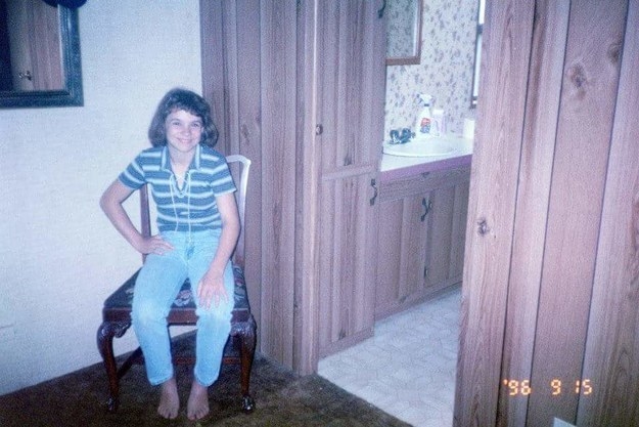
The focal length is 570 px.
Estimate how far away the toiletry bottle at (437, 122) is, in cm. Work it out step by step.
Endpoints: (438, 108), (438, 136)
Physical span ≈ 18.8 cm
Span in the image = 136 - 108 = 28 px
Depth = focal length × physical span / span in the image = 570 × 18.8 / 28 = 382.7 cm
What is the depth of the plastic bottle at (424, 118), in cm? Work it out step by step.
Endpoints: (425, 94), (422, 137)
Physical span ≈ 28.4 cm
Span in the image = √((425 - 422)² + (137 - 94)²) = 43 px
Depth = focal length × physical span / span in the image = 570 × 28.4 / 43 = 376.5 cm
